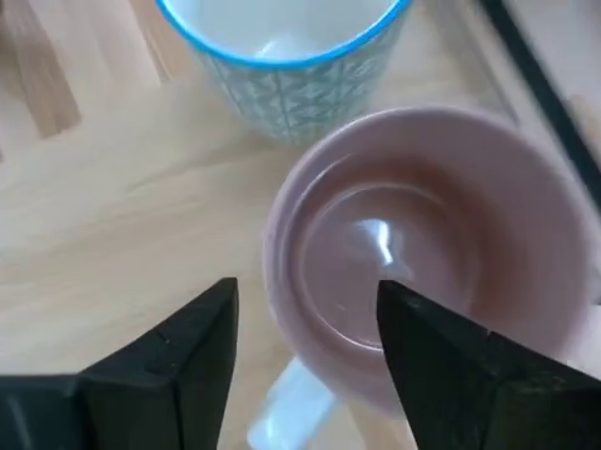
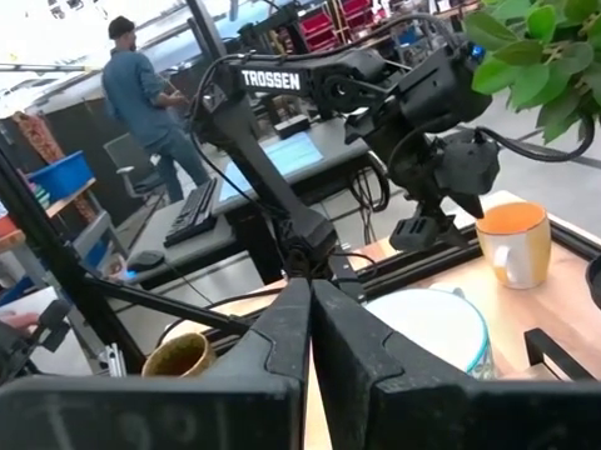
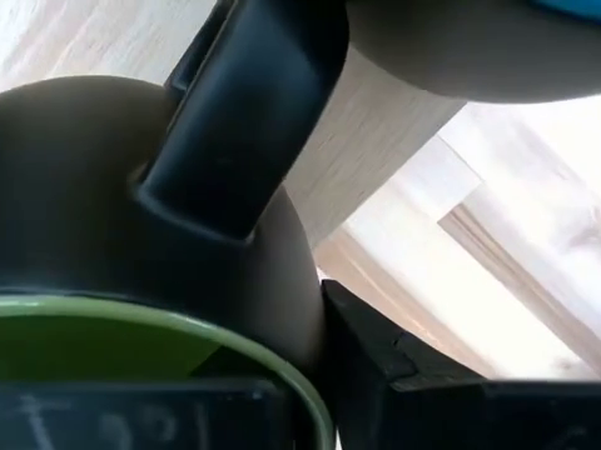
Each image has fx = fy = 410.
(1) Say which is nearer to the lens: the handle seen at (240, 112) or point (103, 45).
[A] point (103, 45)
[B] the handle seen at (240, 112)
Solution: B
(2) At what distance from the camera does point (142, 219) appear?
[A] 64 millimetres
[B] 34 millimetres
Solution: A
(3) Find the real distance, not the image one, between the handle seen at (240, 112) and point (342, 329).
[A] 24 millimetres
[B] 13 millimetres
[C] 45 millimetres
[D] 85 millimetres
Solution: C
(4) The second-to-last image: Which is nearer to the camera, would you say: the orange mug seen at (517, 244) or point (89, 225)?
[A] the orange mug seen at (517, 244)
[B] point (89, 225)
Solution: A
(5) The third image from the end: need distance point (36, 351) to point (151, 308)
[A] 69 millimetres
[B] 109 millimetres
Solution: A
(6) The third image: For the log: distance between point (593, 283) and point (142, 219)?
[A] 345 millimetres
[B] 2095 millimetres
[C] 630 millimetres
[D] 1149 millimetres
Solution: A
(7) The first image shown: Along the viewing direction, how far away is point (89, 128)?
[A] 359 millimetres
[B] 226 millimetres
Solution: B
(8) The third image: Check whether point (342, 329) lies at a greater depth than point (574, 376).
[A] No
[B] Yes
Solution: A
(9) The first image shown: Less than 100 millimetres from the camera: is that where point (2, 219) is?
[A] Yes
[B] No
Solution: B
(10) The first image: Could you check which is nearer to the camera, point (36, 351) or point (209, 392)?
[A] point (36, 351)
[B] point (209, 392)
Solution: B
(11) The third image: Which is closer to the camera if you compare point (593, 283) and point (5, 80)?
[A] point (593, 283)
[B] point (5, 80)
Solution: B
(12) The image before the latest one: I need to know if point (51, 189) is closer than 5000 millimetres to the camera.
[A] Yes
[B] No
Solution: A
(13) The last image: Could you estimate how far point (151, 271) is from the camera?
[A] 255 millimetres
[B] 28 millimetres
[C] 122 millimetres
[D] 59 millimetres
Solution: D
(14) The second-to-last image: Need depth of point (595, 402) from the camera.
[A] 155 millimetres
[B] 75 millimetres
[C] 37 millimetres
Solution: C
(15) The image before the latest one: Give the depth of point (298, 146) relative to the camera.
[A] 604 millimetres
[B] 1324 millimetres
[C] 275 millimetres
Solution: B
